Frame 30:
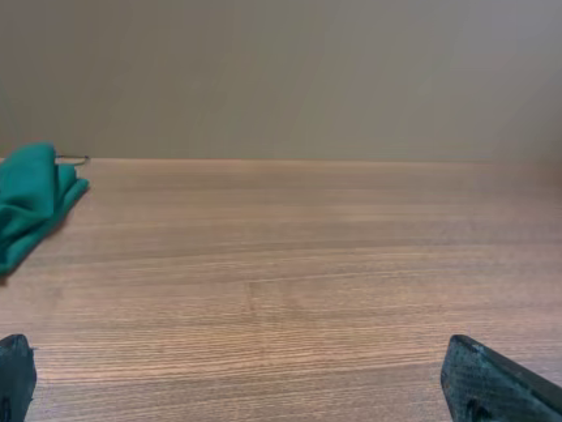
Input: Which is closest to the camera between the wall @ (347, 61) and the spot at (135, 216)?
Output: spot at (135, 216)
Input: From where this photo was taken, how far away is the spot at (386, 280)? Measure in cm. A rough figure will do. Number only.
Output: 42
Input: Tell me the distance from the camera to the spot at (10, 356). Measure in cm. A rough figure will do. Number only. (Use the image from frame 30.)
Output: 8
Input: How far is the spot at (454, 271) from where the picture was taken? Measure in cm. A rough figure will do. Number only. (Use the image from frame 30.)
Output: 45
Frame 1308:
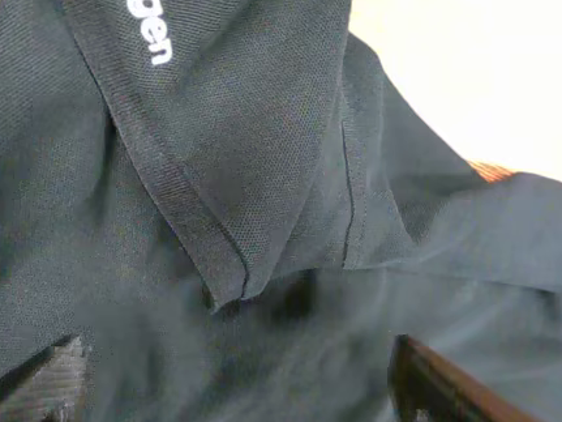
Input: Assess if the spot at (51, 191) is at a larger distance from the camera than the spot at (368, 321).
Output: no
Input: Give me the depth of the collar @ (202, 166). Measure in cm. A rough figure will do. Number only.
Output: 15
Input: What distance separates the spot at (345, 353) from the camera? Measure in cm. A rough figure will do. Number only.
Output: 22
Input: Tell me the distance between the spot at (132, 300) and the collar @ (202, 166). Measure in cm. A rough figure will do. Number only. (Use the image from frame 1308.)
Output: 6
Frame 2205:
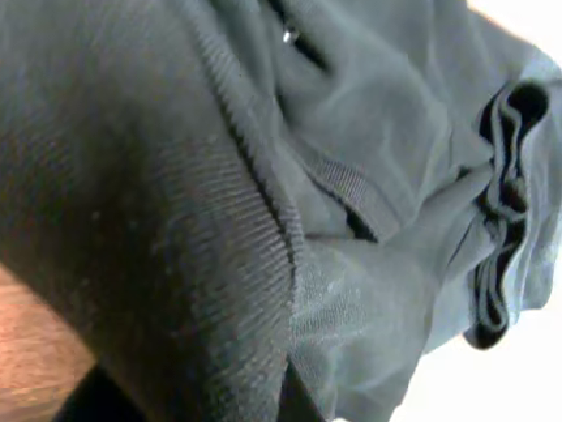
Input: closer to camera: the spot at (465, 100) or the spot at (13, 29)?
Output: spot at (13, 29)
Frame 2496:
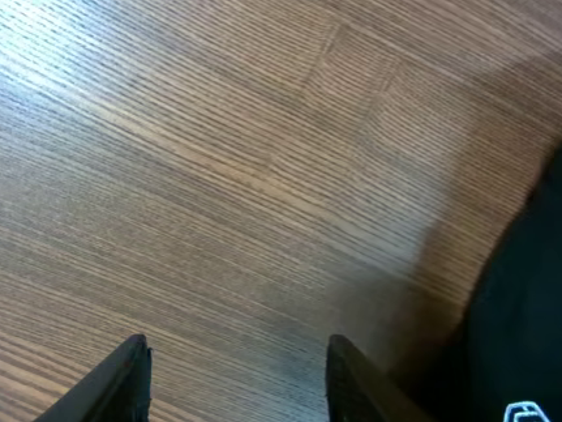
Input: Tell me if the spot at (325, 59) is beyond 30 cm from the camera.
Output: no
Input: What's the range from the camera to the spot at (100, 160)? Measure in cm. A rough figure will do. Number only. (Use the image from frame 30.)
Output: 57
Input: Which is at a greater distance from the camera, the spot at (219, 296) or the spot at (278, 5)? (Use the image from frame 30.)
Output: spot at (278, 5)
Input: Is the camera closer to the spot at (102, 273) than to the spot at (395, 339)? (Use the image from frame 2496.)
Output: yes
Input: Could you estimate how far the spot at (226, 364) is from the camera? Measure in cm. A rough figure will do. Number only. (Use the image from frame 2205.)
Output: 7
